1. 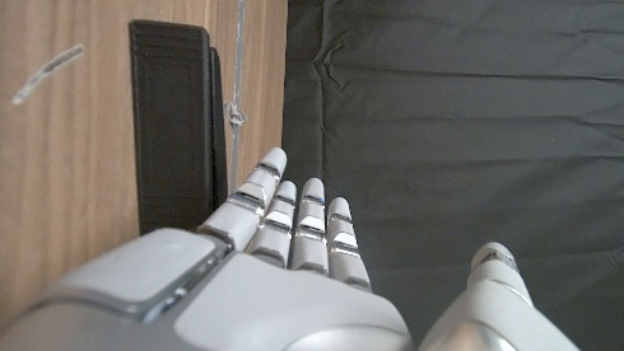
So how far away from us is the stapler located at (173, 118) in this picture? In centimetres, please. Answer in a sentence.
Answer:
From the lens, the stapler located at (173, 118) is about 16.9 cm away.
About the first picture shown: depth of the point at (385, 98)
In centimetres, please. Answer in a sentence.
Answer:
The z-distance from the camera to the point at (385, 98) is 59.5 cm.
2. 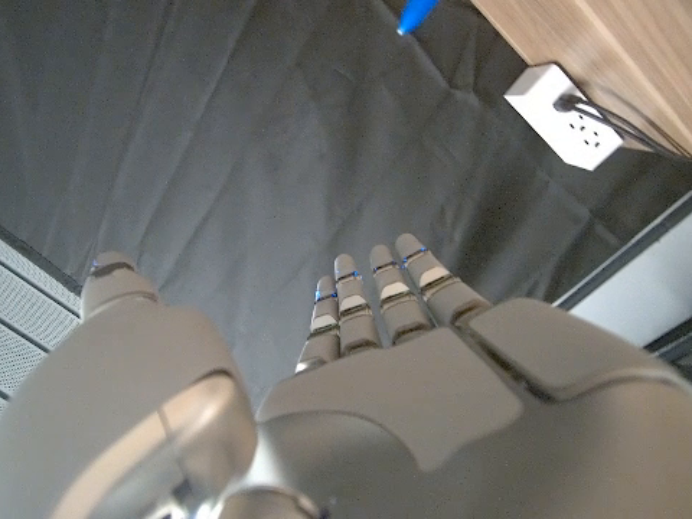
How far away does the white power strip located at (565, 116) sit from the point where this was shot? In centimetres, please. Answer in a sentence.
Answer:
The white power strip located at (565, 116) is at a depth of 45.4 cm.
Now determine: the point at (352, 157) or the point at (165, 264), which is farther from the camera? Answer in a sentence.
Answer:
From the camera's viewpoint, the farther of the point at (352, 157) and the point at (165, 264) is the point at (165, 264).
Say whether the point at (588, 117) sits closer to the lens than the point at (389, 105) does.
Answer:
Yes
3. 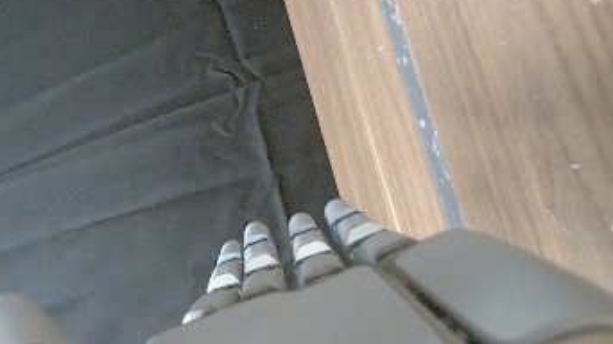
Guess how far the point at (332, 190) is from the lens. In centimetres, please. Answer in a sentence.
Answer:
The point at (332, 190) lies at roughly 52.5 cm from the camera.
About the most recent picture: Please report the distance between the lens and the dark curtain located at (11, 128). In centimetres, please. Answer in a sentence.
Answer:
The dark curtain located at (11, 128) appears at a camera distance of 48.7 cm.
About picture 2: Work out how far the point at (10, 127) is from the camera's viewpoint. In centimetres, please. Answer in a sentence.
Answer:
The point at (10, 127) appears at a camera distance of 55.6 cm.
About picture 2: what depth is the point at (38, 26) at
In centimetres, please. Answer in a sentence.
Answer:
The point at (38, 26) appears at a camera distance of 49.1 cm.
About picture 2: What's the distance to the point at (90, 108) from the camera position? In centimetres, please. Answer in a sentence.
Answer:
Seen from the camera, the point at (90, 108) lies at a depth of 53.3 cm.
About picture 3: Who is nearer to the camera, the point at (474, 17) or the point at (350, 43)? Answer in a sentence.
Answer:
From the camera's viewpoint, the closer of the point at (474, 17) and the point at (350, 43) is the point at (474, 17).
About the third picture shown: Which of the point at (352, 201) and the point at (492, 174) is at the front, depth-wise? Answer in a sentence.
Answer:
Looking at the point at (352, 201) and the point at (492, 174), the camera sits closer to the point at (492, 174).
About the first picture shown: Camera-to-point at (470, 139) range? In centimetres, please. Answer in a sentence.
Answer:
The point at (470, 139) sits 57.9 cm from the camera.
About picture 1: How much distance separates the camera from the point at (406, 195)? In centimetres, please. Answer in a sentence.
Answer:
The point at (406, 195) lies at roughly 57.4 cm from the camera.
